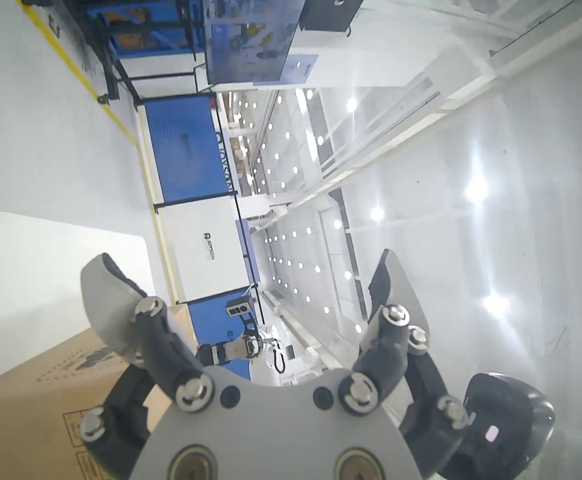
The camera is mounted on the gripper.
closer to viewer the spot at pixel (309, 351) vs the spot at pixel (150, 72): The spot at pixel (150, 72)
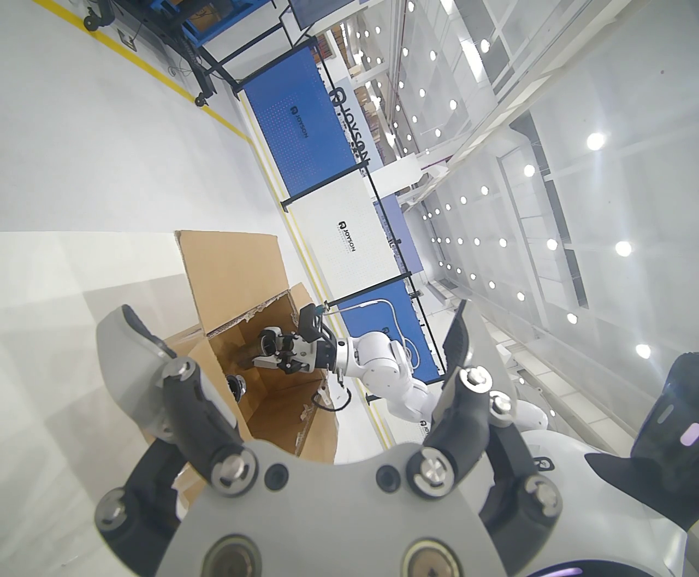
closer to viewer the spot at pixel (210, 98) vs the spot at pixel (449, 171): The spot at pixel (210, 98)
